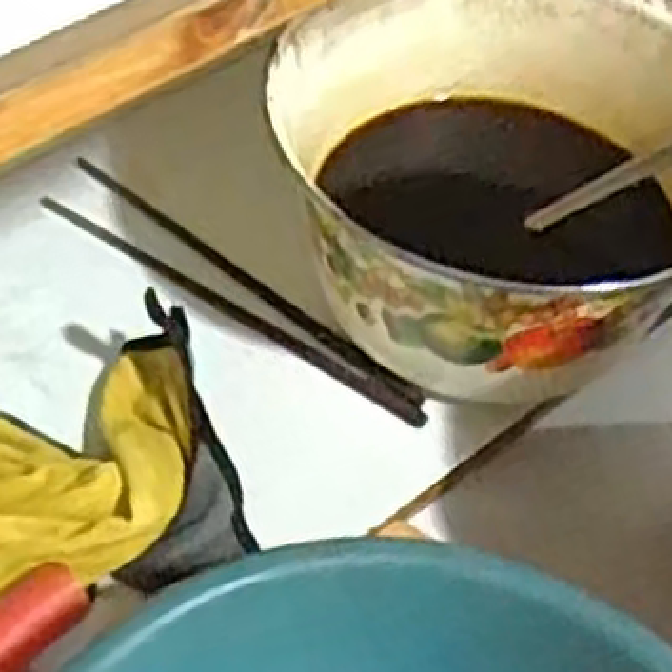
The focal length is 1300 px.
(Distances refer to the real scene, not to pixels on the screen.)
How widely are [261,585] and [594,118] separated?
1.116 ft

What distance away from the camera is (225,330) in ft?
2.210

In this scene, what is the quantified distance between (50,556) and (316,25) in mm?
295

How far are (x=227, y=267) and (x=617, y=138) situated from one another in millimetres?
217

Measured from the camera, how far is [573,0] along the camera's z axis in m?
0.691

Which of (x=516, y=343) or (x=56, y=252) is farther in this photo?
(x=56, y=252)

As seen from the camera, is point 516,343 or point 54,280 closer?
point 516,343

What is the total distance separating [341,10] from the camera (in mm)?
666

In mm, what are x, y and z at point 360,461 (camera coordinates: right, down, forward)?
(12, 61, 632)

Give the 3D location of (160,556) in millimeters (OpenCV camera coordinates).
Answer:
(-78, 98, 572)

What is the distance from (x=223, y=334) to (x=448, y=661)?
0.770 ft

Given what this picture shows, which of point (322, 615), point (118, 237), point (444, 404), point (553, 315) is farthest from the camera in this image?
point (118, 237)

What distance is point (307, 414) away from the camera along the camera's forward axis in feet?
2.135

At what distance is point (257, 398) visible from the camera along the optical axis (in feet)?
2.152

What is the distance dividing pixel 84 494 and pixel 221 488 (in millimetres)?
61

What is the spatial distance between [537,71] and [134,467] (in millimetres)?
304

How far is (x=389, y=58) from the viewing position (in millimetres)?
683

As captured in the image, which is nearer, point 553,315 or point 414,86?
point 553,315

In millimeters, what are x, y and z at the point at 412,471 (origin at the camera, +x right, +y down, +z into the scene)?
(37, 65, 623)

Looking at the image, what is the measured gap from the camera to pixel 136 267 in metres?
0.695

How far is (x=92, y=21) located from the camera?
0.963ft

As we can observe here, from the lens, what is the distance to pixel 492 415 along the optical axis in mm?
639

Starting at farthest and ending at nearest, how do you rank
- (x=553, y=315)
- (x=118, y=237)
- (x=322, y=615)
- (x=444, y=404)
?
(x=118, y=237), (x=444, y=404), (x=553, y=315), (x=322, y=615)
